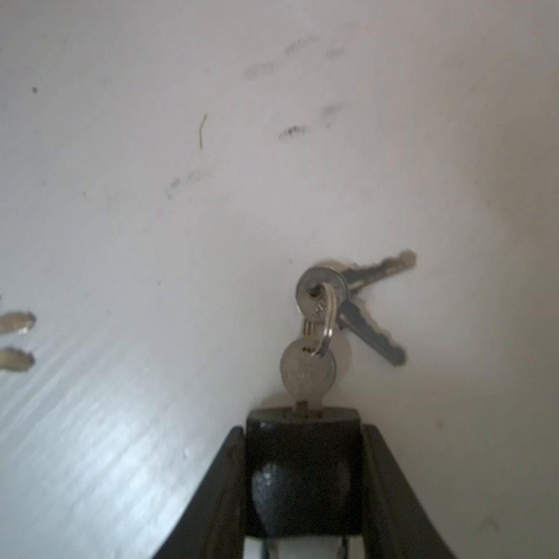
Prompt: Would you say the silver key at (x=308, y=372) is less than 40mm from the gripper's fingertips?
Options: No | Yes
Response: Yes

